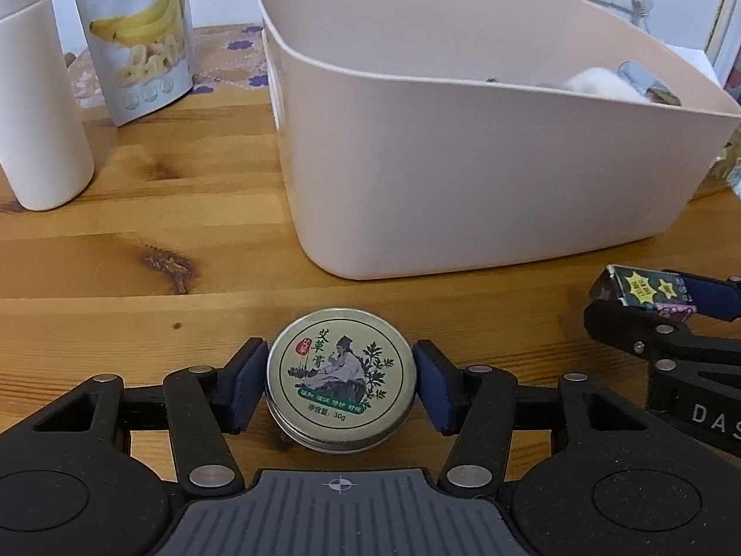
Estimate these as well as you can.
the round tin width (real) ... 0.046 m.
